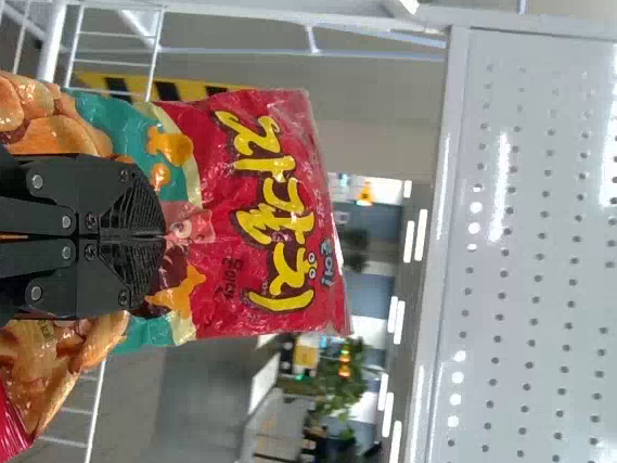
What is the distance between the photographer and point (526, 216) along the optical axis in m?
0.321

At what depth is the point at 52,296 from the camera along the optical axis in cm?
12.1

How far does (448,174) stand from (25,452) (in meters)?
0.731

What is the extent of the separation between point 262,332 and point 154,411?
99.4 centimetres

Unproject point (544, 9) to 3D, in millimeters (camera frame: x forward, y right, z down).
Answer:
(1353, 755, -711)

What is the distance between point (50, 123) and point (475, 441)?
0.335 meters

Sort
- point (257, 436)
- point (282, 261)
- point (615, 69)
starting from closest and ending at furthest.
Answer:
point (282, 261), point (615, 69), point (257, 436)

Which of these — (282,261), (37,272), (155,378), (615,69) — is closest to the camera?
(37,272)

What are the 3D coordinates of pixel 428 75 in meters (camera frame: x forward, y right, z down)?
(1.362, 0.385, -0.500)

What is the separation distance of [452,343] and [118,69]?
154.1 centimetres

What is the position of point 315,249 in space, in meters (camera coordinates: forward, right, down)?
(0.249, 0.004, 0.011)

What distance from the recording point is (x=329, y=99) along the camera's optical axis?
139.7cm

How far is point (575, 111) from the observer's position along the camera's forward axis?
0.326 meters

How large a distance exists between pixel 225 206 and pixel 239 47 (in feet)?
4.525

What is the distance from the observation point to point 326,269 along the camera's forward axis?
257mm

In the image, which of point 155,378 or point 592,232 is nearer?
point 592,232

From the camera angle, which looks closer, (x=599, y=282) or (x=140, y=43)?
(x=599, y=282)

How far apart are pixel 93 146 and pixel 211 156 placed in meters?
0.056

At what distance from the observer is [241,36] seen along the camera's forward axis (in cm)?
144.8

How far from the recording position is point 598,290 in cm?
31.2

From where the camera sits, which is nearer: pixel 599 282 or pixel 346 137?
pixel 599 282

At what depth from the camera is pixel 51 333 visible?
0.176 meters

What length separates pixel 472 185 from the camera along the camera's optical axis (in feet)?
1.071
